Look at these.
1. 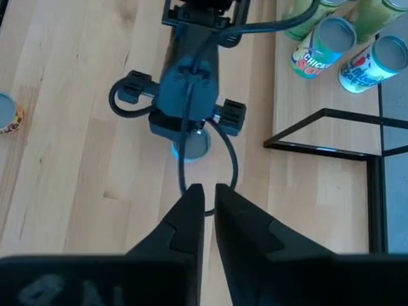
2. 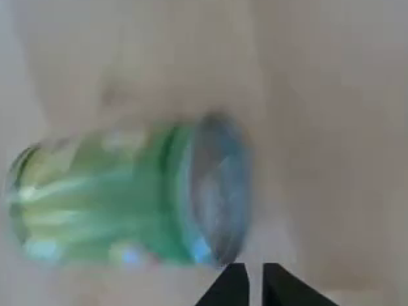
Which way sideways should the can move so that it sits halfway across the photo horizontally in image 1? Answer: left
